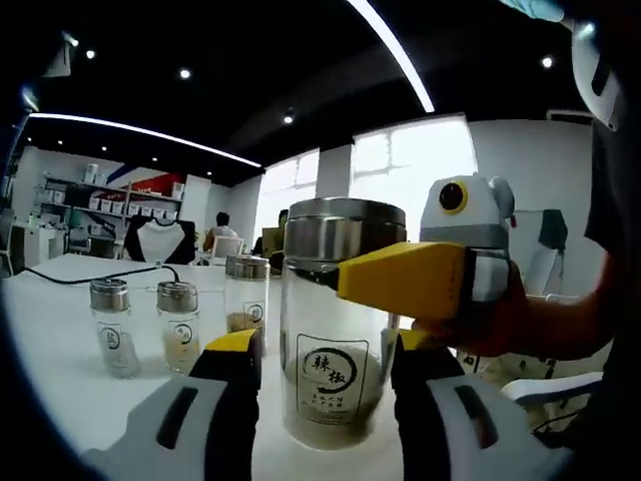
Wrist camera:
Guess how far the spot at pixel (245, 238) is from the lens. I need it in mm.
Looks like 4455 mm.
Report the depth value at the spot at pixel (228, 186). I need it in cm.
520.4 cm or so.
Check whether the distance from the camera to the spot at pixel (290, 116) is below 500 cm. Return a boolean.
True
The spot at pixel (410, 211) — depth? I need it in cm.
Estimated at 238.0 cm.
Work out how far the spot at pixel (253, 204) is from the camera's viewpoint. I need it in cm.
Roughly 442.9 cm from the viewpoint.
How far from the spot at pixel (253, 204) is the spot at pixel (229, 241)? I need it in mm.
Looks like 2119 mm.
